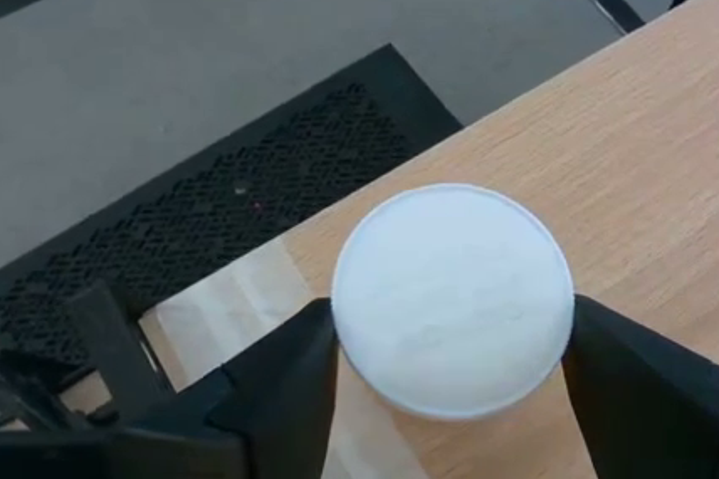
Ignore everything else; how wide is the white cap at <452, 284>? Tell me briefly.
Width-wise, the white cap at <452, 284> comes in at 0.044 metres.
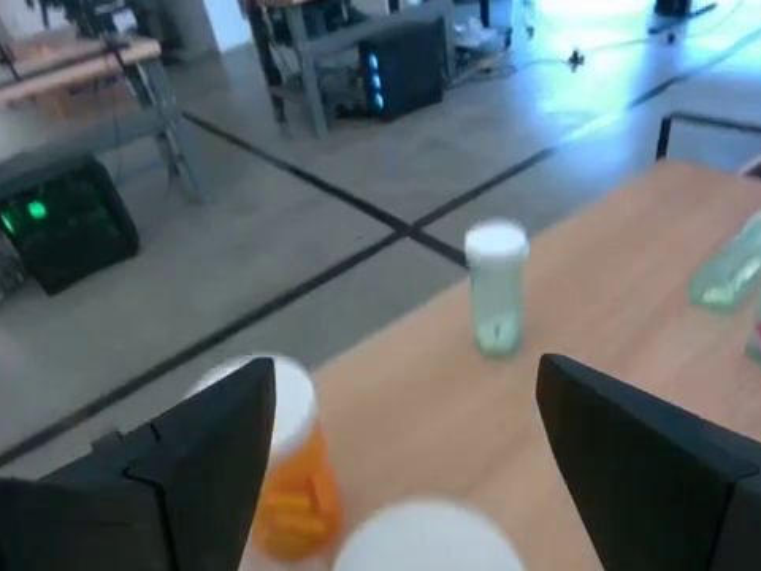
Ignore everything else; how wide is the small teal bottle at <497, 248>? Tell me briefly.
Width-wise, the small teal bottle at <497, 248> comes in at 0.023 metres.
